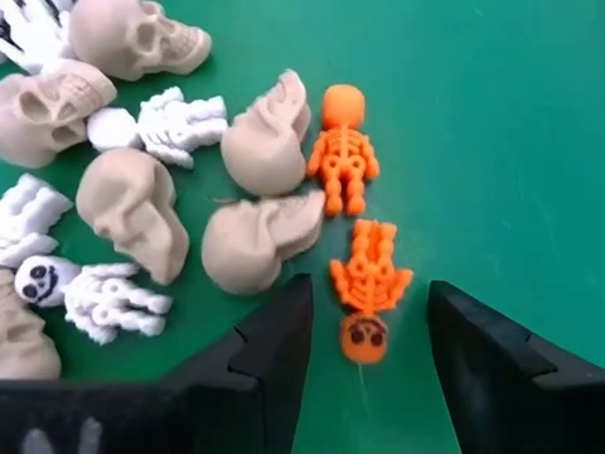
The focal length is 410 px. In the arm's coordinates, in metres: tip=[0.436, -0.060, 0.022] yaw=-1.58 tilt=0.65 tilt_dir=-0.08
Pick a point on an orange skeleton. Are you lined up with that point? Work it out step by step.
Orange skeleton: pixel (372, 259)
Spot straight below the gripper: (365, 297)
Error right in the image ≈ 0.000 m
Error up in the image ≈ 0.007 m
Image right, in the arm's axes = (cos(yaw), sin(yaw)) = (cos(-1.58), sin(-1.58)) = (-0.009, -1.000)
Image up, in the arm's axes = (-sin(yaw), cos(yaw)) = (1.000, -0.009)
Move = error right × image right + error up × image up = 0.000 × (-0.009, -1.000) + 0.007 × (1.000, -0.009) = (0.007, 0.000) m
New position = tip + move = (0.436, -0.060) + (0.007, 0.000) = (0.443, -0.060) m
Distance to move = √(0.007² + 0.000²) = 0.007 m
Lined up (within 0.02 m)? 0.007 < 0.02, so yes
